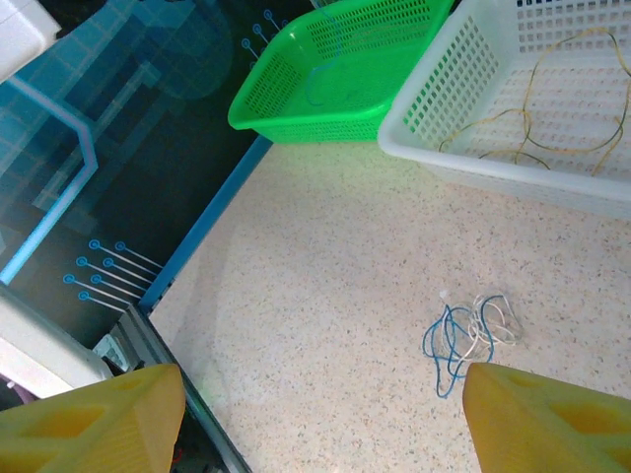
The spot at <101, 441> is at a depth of 6.2 cm.
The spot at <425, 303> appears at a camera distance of 41.5 cm.
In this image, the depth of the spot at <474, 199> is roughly 44.1 cm.
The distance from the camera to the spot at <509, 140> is 44.4 cm.
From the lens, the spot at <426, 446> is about 34.6 cm away.
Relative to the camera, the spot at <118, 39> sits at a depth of 60.2 cm.
